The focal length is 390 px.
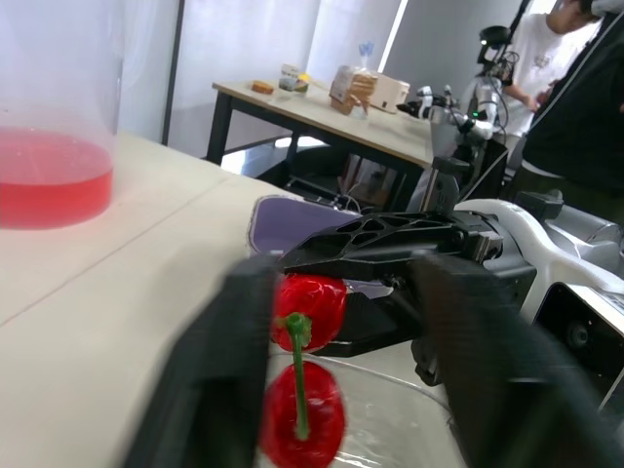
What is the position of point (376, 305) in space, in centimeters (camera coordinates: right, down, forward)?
(2.3, 2.6, 14.2)

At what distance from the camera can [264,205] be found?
42.0 cm

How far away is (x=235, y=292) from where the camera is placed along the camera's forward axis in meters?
0.074

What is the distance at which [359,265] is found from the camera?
0.404 feet

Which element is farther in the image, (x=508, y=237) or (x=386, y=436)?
(x=386, y=436)

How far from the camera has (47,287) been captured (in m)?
0.326

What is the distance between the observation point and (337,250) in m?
0.128

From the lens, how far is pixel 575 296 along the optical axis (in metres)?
0.119

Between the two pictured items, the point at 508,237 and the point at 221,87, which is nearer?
the point at 508,237

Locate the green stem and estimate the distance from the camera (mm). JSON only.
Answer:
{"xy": [299, 390], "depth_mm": 104}

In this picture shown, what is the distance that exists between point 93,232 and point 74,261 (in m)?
0.058

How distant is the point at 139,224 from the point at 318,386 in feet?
1.324

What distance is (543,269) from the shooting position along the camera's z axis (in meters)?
0.133

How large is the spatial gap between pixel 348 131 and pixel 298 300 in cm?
117.4

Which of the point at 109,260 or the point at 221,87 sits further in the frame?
the point at 221,87

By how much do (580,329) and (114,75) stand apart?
446mm

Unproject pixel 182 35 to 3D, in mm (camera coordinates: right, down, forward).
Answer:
(-399, -608, 1155)

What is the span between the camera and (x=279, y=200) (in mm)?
440
